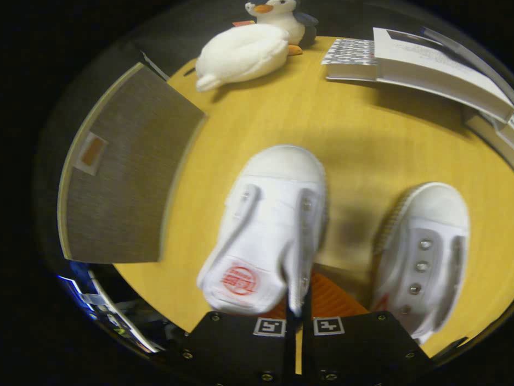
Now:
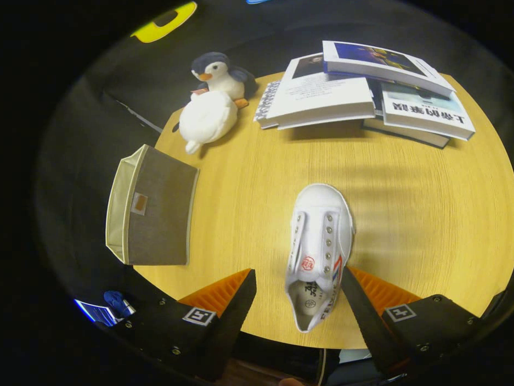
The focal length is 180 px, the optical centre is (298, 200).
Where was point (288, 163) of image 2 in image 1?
[373, 134]
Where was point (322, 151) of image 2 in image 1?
[423, 133]
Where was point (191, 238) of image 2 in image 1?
[167, 223]
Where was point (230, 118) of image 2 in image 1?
[280, 55]
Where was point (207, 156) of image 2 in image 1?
[224, 100]
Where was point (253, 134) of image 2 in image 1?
[310, 83]
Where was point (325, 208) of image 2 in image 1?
[460, 228]
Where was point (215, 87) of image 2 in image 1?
[269, 22]
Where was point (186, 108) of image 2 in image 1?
[218, 37]
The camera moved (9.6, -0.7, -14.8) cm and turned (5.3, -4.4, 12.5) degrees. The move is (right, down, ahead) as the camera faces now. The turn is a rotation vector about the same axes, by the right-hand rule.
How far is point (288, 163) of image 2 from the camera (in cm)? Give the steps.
Same point in image 1: (373, 134)
Lens distortion: too large to triangulate
Depth ≈ 32.5 cm
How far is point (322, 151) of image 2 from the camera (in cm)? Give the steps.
Same point in image 1: (423, 133)
Lens distortion: too large to triangulate
Depth ≈ 30.8 cm
